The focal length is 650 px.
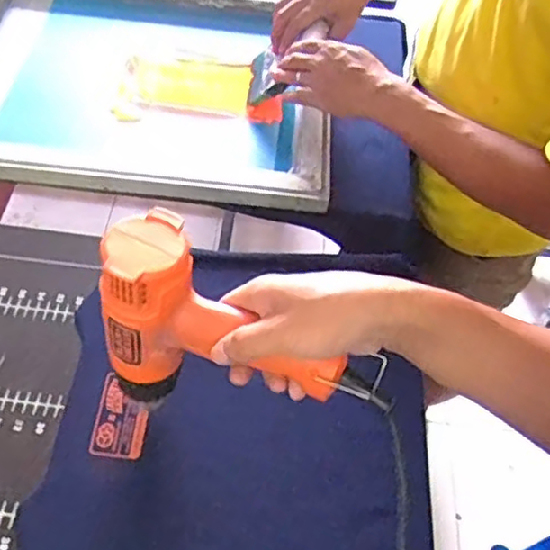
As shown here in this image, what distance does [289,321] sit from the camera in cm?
41.5

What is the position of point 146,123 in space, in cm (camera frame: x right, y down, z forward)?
(-17.2, -20.2, 84.7)

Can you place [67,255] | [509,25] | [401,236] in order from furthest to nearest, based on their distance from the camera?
[401,236] → [67,255] → [509,25]

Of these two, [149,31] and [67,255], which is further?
[149,31]

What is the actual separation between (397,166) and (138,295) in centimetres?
48.2

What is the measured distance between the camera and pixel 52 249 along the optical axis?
0.71 m

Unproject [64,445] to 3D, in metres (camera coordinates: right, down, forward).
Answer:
(-0.193, 0.155, 0.591)

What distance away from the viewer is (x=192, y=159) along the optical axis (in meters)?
0.83

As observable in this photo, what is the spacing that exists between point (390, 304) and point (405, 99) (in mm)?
372

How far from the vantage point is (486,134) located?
679 mm

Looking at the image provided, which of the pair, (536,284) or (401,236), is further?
(536,284)

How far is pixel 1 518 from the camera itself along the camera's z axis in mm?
550

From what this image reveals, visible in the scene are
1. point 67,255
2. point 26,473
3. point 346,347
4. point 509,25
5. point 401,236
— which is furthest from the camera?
point 401,236

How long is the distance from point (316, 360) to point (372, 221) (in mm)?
391

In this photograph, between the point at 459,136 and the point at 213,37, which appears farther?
the point at 213,37

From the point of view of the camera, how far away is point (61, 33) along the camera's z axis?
942 mm

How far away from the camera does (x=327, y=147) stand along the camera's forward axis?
0.80m

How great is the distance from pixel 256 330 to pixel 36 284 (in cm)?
36.1

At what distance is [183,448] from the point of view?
60.1 cm

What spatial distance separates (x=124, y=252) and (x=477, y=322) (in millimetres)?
237

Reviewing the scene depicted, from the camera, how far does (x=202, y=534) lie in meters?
0.57

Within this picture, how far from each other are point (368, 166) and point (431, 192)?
9.6cm

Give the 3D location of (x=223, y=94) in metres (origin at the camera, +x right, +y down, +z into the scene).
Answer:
(-0.071, -0.250, 0.884)
